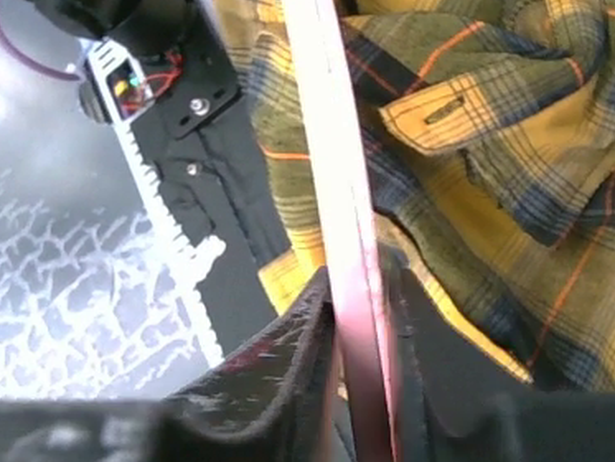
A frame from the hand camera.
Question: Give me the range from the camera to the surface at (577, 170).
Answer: roughly 268 millimeters

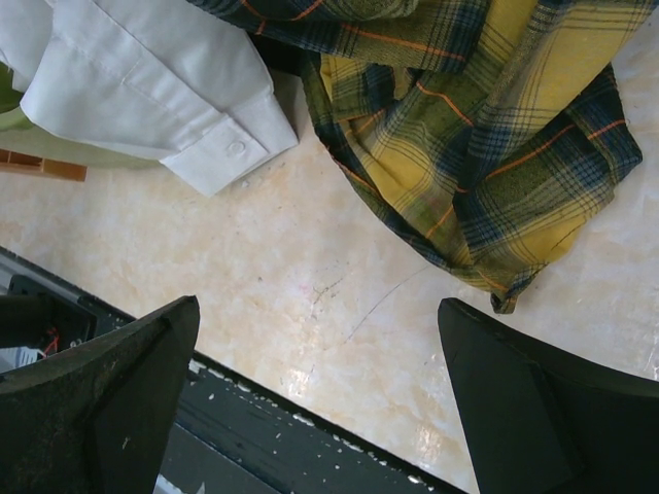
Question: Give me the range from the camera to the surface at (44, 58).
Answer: roughly 219 millimeters

